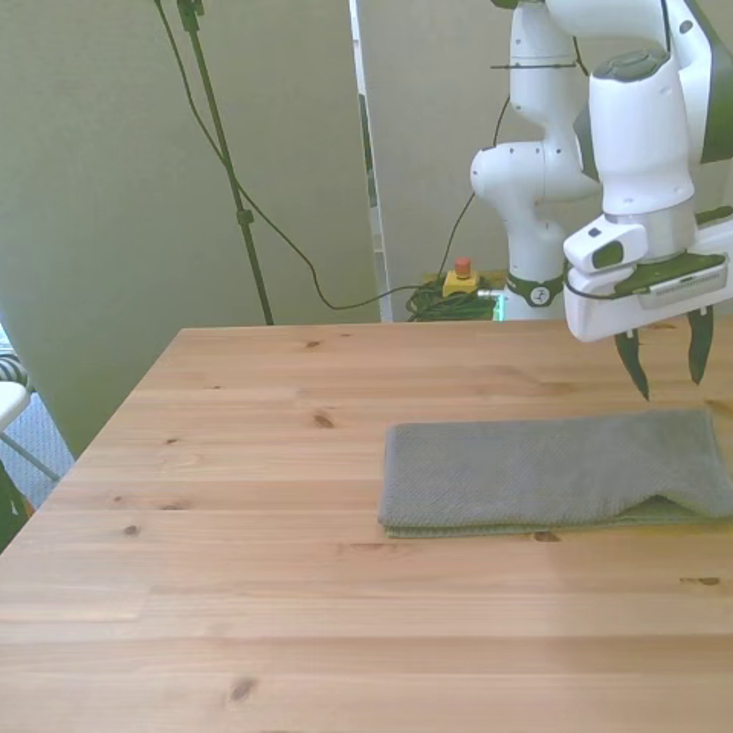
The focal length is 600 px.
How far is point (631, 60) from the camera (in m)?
0.54
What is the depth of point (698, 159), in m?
0.62
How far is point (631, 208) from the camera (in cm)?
56.5
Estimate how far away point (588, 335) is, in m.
0.63
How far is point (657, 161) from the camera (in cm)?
53.7
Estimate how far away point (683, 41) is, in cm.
64.0
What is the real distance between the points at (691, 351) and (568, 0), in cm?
43.1
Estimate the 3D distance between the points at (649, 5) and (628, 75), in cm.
22.2
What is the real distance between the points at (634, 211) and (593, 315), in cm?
11.2
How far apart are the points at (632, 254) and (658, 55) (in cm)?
17.3
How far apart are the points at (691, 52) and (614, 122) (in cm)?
18.6
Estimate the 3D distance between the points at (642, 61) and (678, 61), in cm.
17.4
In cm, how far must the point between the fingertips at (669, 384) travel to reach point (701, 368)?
3.9
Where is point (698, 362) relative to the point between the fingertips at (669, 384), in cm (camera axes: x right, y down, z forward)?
2.5, -2.4, -2.1
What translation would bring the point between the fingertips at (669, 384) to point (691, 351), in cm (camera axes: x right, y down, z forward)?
1.7, -3.7, -1.8
